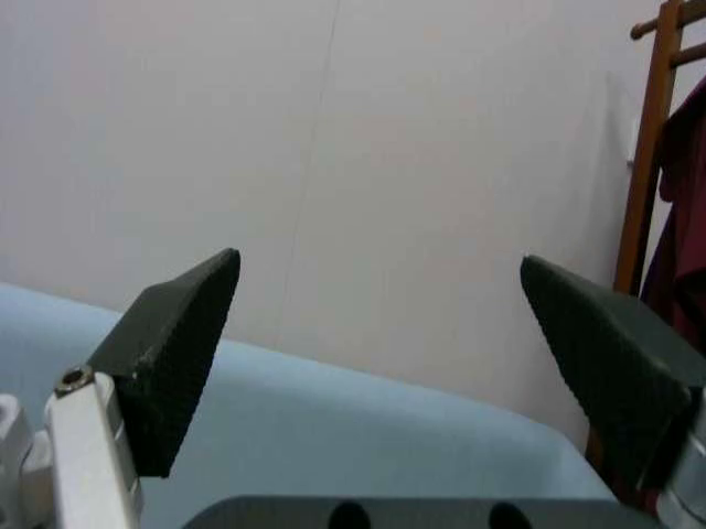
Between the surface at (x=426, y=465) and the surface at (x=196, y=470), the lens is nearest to the surface at (x=196, y=470).
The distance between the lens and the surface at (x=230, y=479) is 57.4 cm.
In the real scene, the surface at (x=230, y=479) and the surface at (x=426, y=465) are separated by 34.2 cm, point to point.
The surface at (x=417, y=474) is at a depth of 64.5 cm.
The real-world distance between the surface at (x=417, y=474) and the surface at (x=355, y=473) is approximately 11.6 cm.
